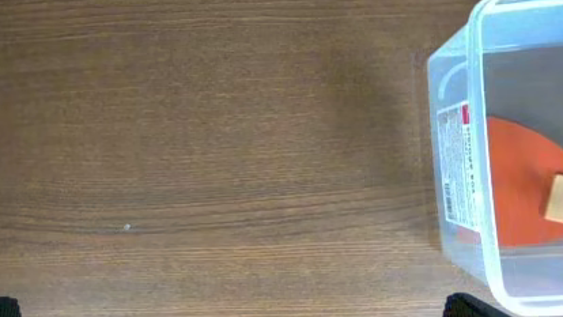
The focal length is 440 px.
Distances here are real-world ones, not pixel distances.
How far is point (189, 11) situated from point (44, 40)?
0.126 meters

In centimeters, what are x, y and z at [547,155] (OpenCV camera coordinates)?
(19.5, -0.2, 34.6)

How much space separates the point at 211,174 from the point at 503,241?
0.749 feet

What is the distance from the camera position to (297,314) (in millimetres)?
355

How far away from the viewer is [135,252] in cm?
35.0

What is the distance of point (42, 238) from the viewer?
34.7 cm

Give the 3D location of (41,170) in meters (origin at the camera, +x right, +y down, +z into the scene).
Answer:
(-0.200, 0.010, 0.349)

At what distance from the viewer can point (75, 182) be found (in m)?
0.350

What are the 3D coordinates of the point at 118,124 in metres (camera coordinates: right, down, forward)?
(-0.134, -0.028, 0.353)

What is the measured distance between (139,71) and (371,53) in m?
0.189

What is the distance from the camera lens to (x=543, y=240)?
34.7 cm

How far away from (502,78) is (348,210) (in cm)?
15.9

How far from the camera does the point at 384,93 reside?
363 mm

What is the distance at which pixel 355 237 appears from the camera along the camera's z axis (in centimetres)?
35.9

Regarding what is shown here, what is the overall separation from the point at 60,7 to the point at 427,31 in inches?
11.91

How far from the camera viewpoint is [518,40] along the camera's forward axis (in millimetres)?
362

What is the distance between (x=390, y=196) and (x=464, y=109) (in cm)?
10.4

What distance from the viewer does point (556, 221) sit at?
0.343 meters
